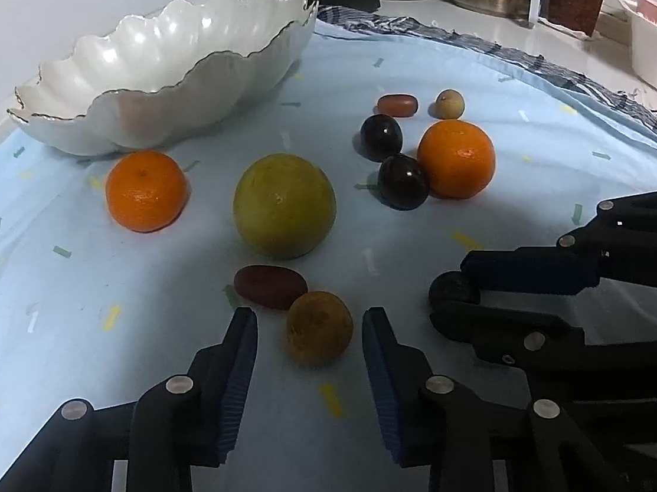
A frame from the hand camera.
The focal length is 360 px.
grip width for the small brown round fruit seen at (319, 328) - 2.4 cm
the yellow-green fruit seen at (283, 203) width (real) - 4.5 cm
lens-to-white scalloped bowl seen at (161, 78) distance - 33.6 cm
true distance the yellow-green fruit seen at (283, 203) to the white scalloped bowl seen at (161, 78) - 27.6 cm
